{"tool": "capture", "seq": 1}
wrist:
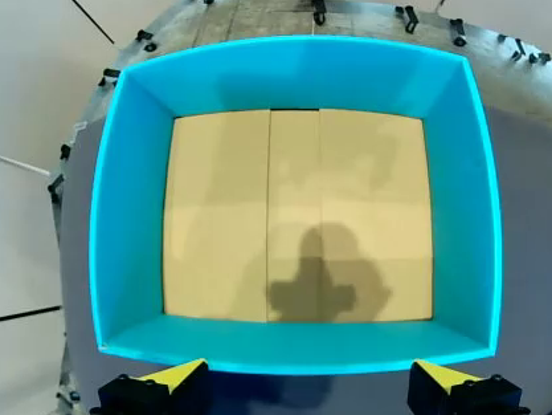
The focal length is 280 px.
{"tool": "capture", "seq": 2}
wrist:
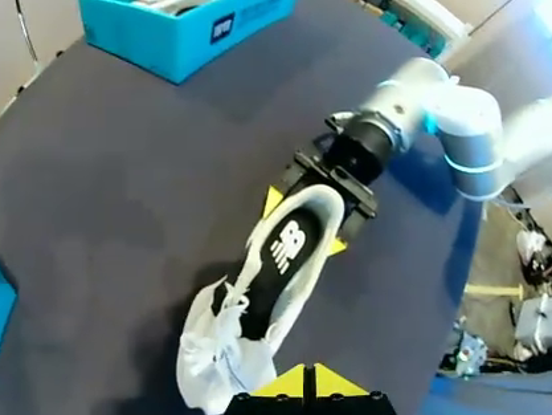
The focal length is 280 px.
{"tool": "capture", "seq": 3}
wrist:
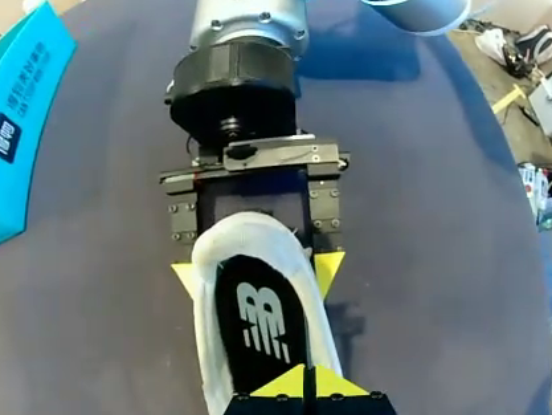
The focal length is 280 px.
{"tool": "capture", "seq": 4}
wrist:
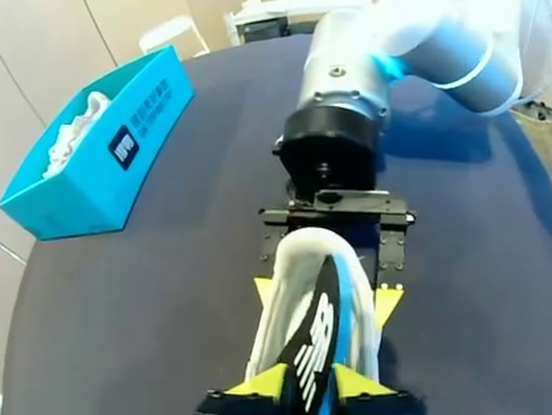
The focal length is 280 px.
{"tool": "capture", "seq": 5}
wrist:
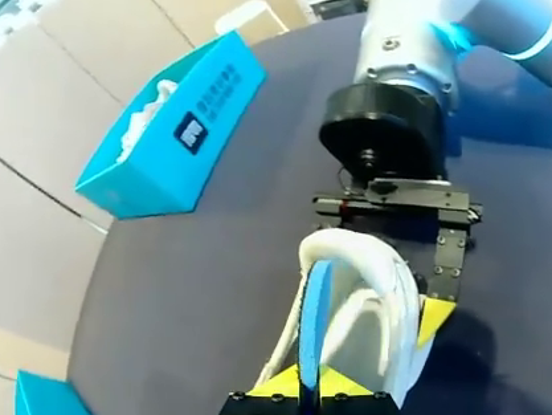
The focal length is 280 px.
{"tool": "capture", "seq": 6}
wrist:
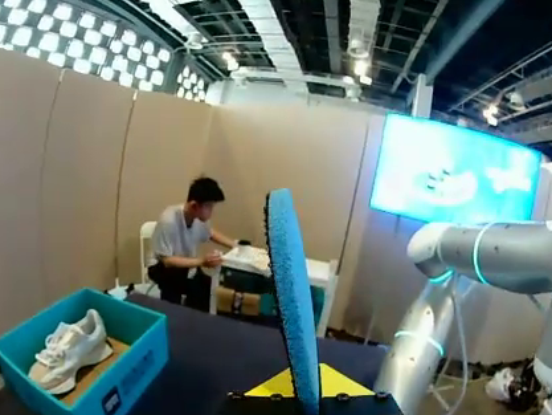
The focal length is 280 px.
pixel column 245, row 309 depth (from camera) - 1735 mm
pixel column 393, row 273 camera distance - 1910 mm
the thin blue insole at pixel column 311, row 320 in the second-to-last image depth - 96 mm
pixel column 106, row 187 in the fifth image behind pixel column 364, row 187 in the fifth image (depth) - 218 mm
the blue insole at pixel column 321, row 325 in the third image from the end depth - 113 mm
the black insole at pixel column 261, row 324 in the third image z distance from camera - 176 mm
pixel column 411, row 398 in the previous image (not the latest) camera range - 159 mm
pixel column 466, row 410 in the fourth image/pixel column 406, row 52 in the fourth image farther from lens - pixel column 406, row 52 in the fourth image
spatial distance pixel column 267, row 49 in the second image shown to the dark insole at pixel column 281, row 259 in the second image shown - 430 mm
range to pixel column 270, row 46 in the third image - 129 mm
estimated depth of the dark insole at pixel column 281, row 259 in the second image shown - 329 mm
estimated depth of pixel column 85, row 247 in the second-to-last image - 1437 mm
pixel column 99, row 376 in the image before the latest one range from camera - 356 mm
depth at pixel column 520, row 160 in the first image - 322 mm
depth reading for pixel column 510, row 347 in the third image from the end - 170 mm
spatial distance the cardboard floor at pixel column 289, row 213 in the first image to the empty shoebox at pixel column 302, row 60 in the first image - 182 mm
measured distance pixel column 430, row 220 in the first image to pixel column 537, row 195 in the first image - 225 mm
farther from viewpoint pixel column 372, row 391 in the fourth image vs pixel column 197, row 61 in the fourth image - pixel column 197, row 61 in the fourth image
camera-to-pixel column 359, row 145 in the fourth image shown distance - 174 mm
